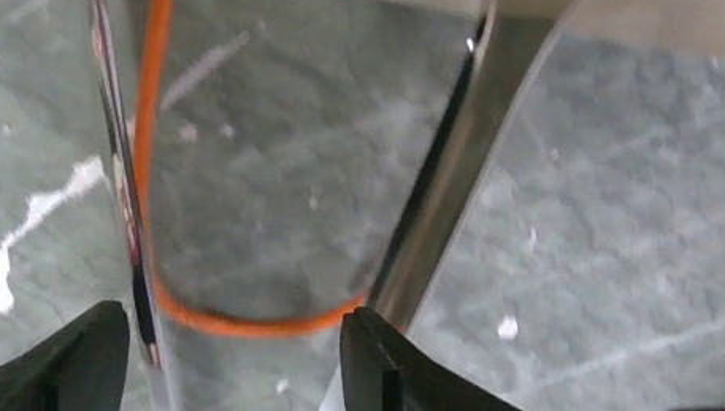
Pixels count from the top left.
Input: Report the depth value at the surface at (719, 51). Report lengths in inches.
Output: 7.3 inches, roughly.
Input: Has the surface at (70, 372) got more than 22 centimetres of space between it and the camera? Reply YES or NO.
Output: NO
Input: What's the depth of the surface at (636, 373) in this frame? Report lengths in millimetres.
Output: Looks like 235 millimetres.
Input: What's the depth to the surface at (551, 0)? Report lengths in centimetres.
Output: Looks like 16.2 centimetres.
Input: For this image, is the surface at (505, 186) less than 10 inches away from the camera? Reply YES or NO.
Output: YES
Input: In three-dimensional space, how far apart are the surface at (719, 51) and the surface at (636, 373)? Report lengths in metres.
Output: I get 0.105 metres.
